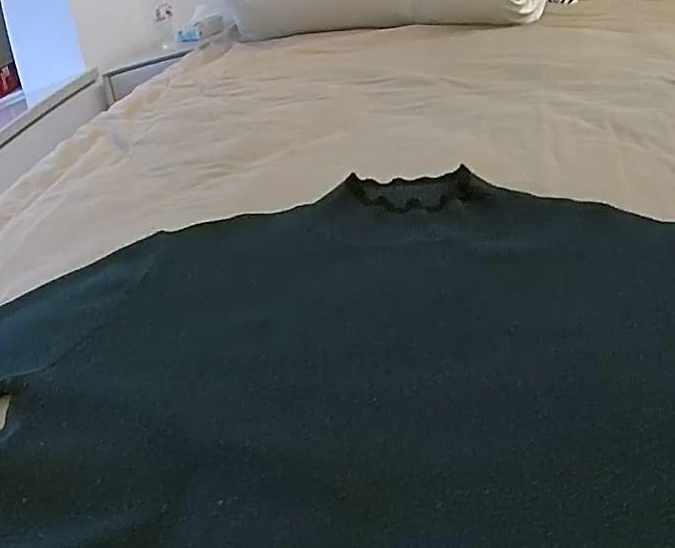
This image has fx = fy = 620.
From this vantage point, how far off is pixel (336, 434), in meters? Around 0.28 meters
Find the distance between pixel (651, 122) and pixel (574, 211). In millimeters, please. Around 272 millimeters
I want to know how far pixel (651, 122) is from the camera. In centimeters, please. Around 59 centimeters
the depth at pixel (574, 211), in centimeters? Around 41 centimeters
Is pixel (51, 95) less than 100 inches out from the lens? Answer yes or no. Yes
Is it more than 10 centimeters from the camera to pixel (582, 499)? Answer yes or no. Yes
